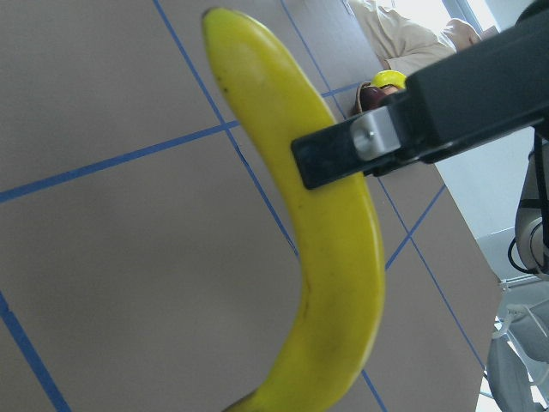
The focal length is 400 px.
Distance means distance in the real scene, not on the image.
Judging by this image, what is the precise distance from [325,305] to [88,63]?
493mm

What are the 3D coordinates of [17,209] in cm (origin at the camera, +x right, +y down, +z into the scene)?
(-26.0, 0.1, 40.2)

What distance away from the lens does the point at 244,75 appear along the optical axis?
6.43 inches

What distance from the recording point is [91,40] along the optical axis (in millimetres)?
535

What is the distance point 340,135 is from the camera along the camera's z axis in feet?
0.501

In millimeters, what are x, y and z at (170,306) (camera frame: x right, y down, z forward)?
(-126, 120, 481)

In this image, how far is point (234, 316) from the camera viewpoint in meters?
0.541

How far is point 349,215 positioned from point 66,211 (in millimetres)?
373

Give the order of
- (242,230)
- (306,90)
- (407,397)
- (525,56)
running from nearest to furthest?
(525,56) → (306,90) → (242,230) → (407,397)

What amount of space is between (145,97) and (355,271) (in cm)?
48.8

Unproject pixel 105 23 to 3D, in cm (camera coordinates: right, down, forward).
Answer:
(-23.9, -26.1, 56.2)

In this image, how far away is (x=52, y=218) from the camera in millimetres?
423

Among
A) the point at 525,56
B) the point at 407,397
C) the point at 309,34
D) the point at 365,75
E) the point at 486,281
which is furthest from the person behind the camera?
the point at 486,281

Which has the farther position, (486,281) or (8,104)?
(486,281)

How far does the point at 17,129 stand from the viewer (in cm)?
42.9

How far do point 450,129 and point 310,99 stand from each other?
0.187 ft

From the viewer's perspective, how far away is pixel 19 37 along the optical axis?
0.466 m

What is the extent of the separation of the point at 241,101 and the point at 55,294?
0.338m

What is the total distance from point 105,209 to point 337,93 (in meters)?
0.687

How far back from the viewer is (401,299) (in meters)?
0.855

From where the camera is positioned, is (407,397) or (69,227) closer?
(69,227)

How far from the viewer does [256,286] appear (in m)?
0.587

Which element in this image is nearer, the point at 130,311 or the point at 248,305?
the point at 130,311
